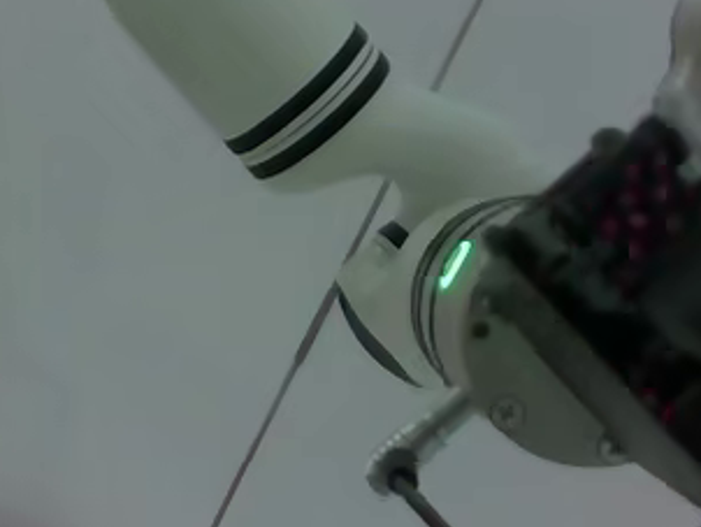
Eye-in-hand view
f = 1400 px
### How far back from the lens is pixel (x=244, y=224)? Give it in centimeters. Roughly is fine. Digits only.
72

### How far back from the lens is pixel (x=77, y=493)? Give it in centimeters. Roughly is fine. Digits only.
73

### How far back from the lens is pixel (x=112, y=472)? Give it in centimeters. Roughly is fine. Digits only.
73

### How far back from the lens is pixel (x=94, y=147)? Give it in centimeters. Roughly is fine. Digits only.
70

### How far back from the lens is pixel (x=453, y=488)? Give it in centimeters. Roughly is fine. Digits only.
76

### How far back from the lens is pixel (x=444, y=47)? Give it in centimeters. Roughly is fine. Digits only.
69

